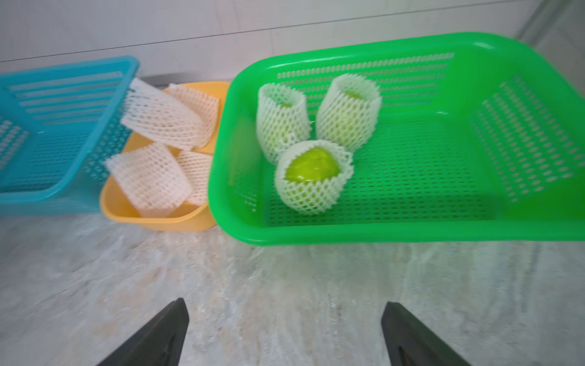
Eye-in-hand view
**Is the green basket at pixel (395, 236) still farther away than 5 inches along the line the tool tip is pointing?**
No.

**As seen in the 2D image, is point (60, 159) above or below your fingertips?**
Above.

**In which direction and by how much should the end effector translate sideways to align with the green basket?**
Right 3.5 inches.

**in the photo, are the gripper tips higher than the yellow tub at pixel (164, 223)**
No.

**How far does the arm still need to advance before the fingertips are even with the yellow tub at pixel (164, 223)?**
Around 5.3 inches.

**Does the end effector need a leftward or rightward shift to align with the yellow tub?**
Left.

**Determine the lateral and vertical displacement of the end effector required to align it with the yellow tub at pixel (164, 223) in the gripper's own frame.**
Left 5.5 inches and down 1.9 inches.

